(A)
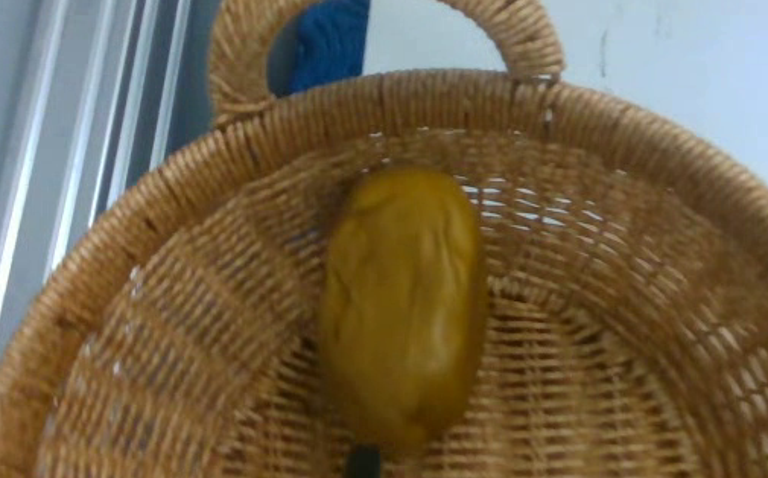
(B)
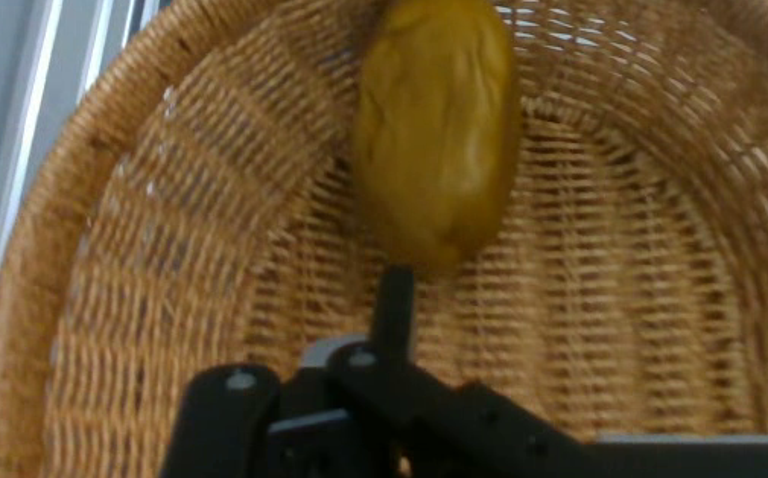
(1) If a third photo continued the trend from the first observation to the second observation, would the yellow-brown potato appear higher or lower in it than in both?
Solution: higher
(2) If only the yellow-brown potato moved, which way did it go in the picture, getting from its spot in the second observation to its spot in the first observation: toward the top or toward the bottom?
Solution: toward the bottom
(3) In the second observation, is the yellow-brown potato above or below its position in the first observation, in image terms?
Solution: above
